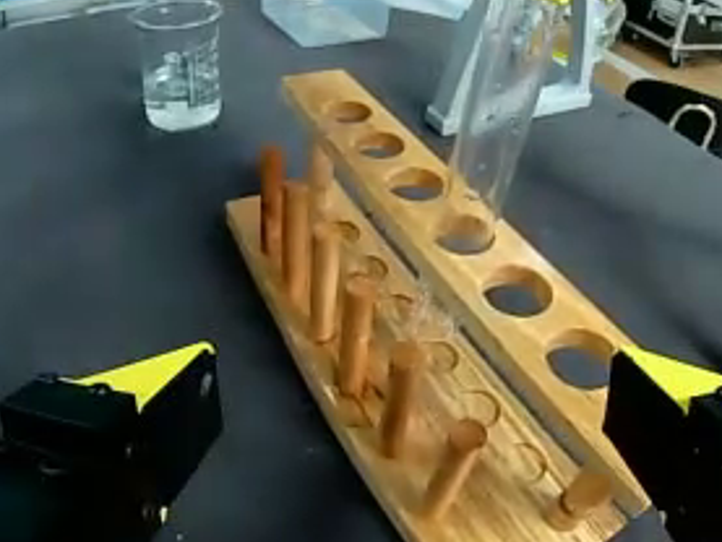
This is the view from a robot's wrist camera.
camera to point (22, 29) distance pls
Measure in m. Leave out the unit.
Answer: 0.518
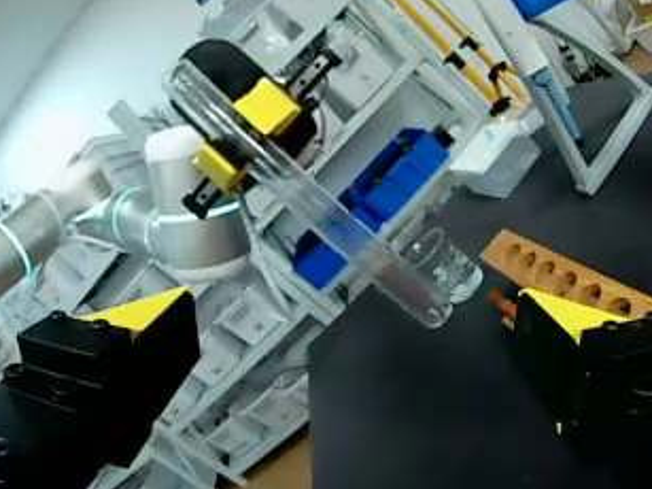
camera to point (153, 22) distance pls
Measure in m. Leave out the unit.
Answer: 2.254
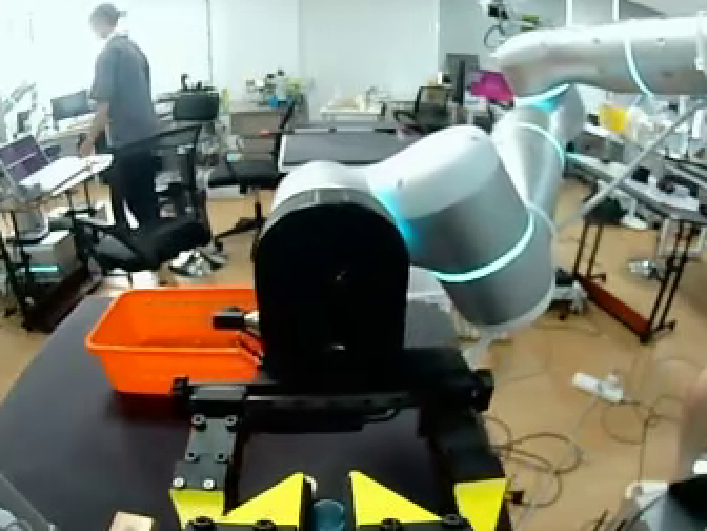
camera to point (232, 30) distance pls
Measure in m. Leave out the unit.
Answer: 4.472
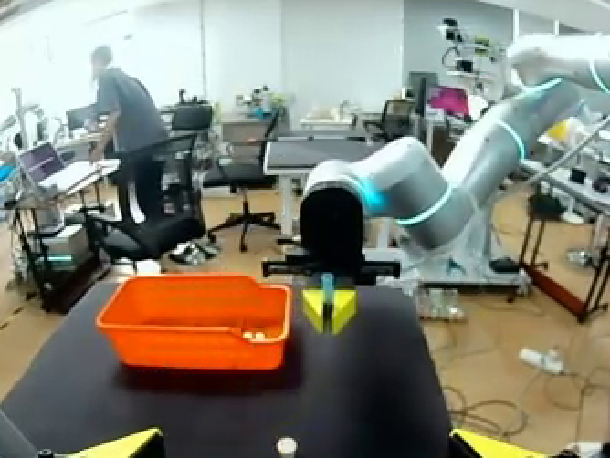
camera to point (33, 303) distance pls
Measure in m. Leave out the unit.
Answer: 2.084
